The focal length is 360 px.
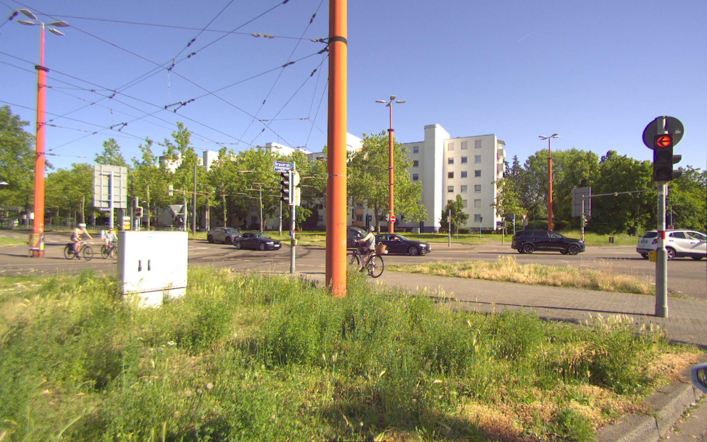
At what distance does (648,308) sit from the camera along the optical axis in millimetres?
6888

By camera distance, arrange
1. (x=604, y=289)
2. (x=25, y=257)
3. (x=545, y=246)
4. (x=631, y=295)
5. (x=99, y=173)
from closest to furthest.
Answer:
(x=631, y=295), (x=604, y=289), (x=25, y=257), (x=545, y=246), (x=99, y=173)

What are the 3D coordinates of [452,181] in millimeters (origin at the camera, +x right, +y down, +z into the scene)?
(19320, -8251, 72845)

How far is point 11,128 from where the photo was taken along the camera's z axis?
181 ft

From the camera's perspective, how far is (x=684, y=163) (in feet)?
229

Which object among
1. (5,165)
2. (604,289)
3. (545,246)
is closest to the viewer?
(604,289)

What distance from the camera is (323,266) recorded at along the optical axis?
7.57m

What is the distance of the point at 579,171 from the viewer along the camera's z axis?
74.9m

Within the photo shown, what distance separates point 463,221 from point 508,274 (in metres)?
51.0

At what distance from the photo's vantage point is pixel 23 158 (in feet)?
191

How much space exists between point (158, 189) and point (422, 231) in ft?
169

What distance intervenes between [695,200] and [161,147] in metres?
81.0

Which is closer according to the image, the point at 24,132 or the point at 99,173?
the point at 99,173

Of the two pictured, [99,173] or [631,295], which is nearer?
[631,295]

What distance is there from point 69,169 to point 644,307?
7766 centimetres

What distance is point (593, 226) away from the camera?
58.3 metres

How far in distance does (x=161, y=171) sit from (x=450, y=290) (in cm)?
4524

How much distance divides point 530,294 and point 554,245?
62.9ft

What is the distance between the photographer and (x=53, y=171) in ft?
227

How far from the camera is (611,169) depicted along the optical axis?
5833cm

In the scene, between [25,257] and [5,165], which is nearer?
[25,257]

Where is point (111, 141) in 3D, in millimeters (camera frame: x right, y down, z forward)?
(-37542, -12165, 55634)

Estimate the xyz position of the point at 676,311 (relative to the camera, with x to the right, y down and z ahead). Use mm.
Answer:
(6107, 1601, 6901)
